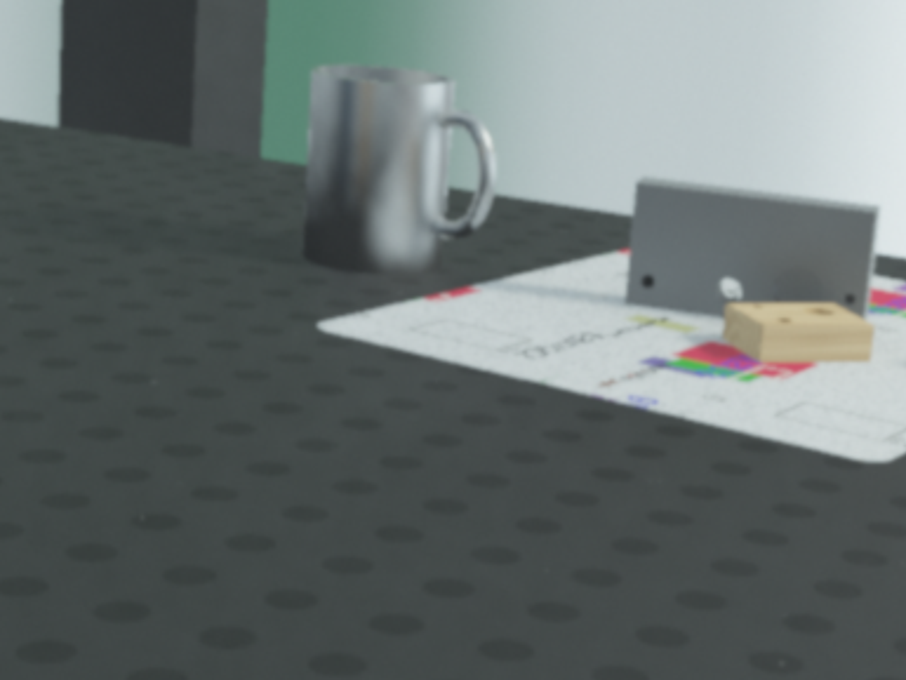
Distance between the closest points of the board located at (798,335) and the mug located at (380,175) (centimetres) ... 16
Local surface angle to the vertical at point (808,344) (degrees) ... 0
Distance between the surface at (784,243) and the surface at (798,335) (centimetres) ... 9
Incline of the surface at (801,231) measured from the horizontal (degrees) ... 90
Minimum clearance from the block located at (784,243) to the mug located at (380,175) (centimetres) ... 8
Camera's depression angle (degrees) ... 14
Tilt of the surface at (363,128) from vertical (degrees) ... 0
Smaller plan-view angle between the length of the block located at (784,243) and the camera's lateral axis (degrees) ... 17
